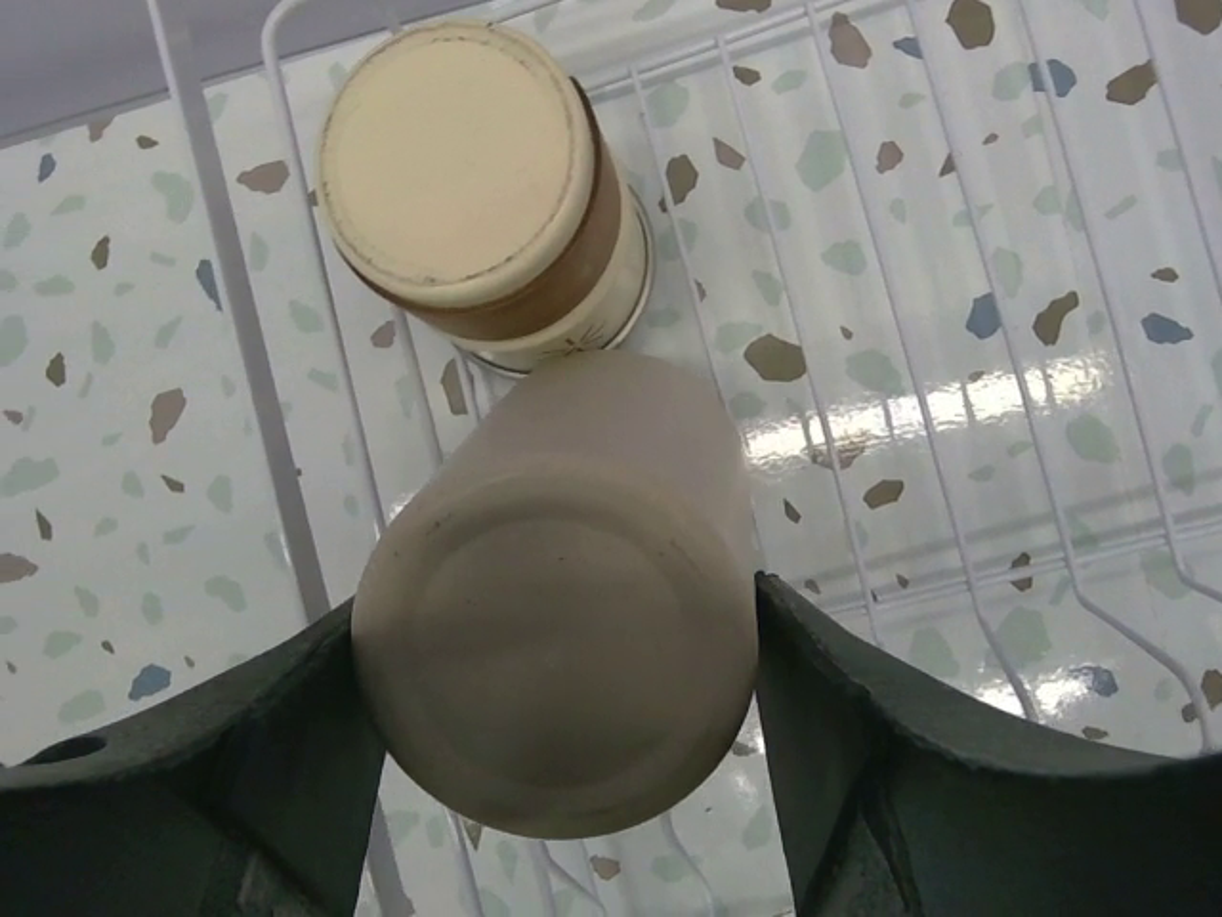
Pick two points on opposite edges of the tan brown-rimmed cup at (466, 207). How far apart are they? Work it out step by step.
Real span: about 6.3 cm
Endpoints: (351, 263), (604, 142)
Apparent span = sqrt((604 - 351)^2 + (263 - 142)^2) = 280 px
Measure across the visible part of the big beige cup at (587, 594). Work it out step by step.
Real span: about 6.0 cm
Endpoints: (355, 600), (752, 591)
Apparent span = sqrt((752 - 355)^2 + (600 - 591)^2) = 397 px
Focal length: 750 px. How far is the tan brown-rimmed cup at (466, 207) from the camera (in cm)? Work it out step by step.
Depth = focal length * real span / apparent span = 750 * 6.3 / 280 = 16.9 cm
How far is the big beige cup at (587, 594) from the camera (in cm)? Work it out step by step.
Depth = focal length * real span / apparent span = 750 * 6.0 / 397 = 11.3 cm
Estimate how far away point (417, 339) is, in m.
0.271
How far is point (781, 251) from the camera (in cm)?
25.6
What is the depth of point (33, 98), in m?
0.284
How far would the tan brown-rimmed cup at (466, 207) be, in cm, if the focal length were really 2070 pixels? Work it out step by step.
Depth = focal length * real span / apparent span = 2070 * 6.3 / 280 = 46.6 cm
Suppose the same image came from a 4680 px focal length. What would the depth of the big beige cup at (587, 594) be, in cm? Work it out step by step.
Depth = focal length * real span / apparent span = 4680 * 6.0 / 397 = 70.7 cm
